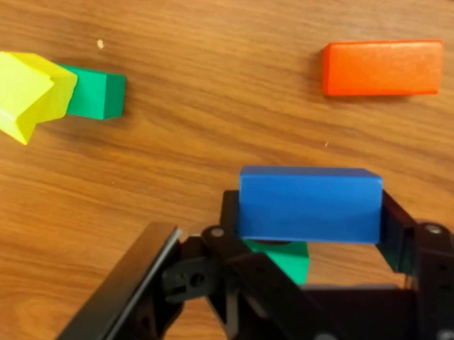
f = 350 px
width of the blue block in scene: 0.034 m
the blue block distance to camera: 0.152 m
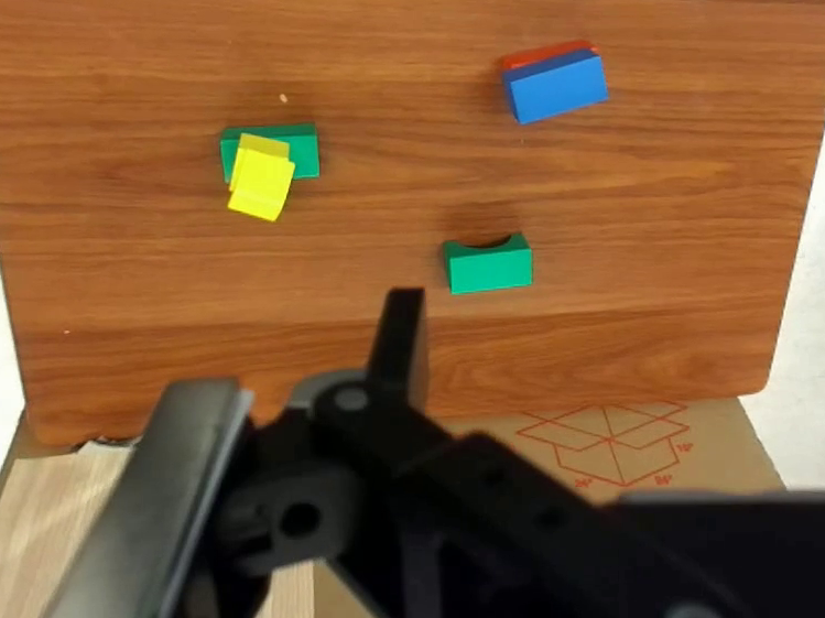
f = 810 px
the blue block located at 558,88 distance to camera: 0.546 m
